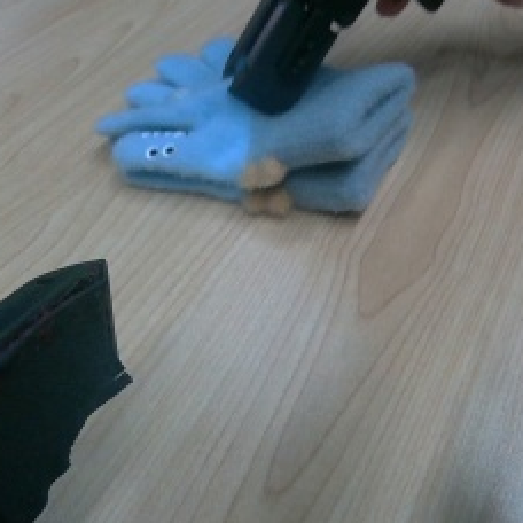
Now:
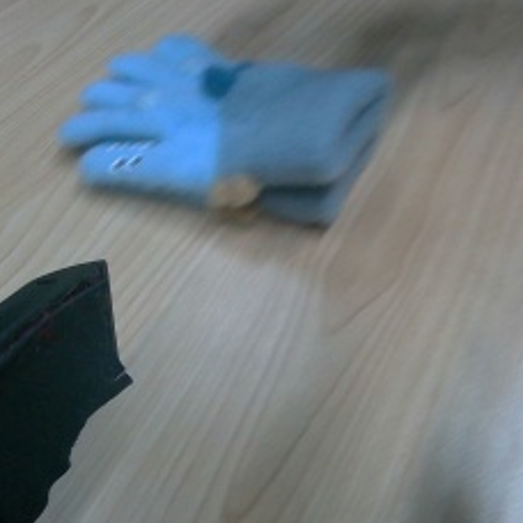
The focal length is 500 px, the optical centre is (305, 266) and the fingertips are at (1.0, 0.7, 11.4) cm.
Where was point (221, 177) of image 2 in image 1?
[251, 161]
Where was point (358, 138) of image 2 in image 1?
[383, 122]
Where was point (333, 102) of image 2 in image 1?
[356, 88]
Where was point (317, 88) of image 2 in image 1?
[342, 81]
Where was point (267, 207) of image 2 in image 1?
[300, 195]
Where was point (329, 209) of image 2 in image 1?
[360, 195]
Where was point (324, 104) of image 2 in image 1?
[347, 91]
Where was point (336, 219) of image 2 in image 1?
[368, 206]
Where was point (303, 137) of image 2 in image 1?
[326, 117]
